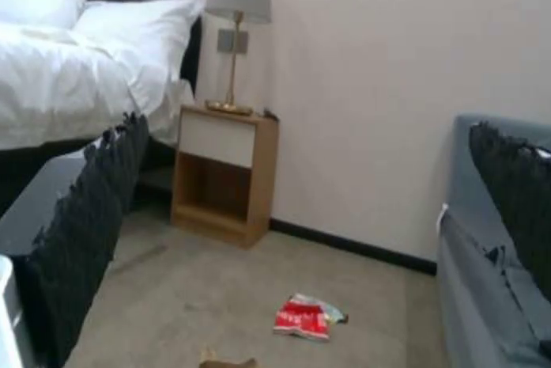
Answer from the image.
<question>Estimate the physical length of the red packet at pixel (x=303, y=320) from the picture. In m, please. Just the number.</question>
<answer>0.16</answer>
